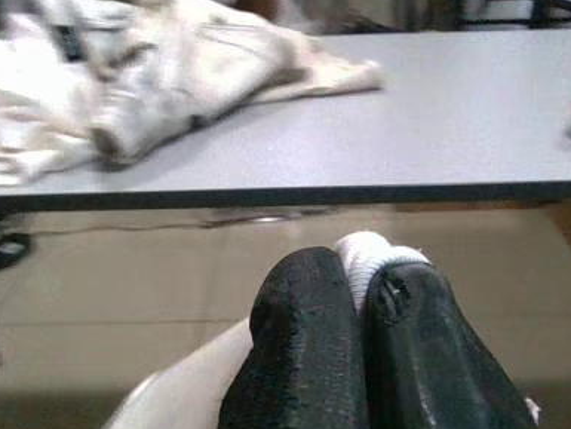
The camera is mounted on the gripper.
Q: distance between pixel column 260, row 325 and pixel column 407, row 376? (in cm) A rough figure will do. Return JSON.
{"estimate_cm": 2}
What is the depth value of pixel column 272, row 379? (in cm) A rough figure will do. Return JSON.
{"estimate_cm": 6}
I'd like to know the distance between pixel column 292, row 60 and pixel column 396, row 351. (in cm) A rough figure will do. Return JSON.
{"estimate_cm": 68}
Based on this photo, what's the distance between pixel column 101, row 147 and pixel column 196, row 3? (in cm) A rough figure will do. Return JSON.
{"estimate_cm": 22}
